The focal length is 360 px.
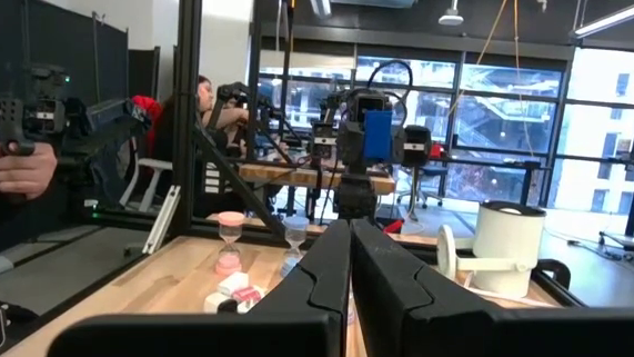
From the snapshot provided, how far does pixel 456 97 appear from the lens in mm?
4088

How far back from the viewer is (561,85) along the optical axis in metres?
3.962

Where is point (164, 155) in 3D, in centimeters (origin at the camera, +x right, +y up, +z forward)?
(-89.1, 13.7, 212.9)

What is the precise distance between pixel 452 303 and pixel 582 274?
3.559m

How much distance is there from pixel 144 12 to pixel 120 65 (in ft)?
1.832

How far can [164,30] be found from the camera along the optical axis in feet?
11.449

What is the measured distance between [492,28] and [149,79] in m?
3.633

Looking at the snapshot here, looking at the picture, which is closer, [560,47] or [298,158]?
[298,158]

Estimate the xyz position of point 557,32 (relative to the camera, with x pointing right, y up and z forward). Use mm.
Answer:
(2638, 1590, 3882)

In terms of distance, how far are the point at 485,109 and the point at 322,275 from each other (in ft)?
14.897

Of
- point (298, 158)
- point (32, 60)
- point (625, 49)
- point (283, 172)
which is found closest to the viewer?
point (283, 172)

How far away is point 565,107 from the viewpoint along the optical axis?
398.9 centimetres

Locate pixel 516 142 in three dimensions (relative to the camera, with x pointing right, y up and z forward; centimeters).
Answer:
(230.3, 40.9, 411.6)

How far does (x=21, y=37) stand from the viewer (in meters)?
2.431

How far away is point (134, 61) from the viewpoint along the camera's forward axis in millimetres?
3499

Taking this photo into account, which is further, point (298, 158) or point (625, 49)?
point (625, 49)

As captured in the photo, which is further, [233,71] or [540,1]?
[540,1]

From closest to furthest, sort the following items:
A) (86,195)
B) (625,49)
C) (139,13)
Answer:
(86,195) → (139,13) → (625,49)

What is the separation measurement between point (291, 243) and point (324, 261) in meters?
0.564

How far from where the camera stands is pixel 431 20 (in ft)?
13.038

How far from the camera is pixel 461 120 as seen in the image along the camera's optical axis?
163.23 inches

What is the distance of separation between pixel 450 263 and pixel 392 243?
1.869 feet

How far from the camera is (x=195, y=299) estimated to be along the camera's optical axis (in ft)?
1.715
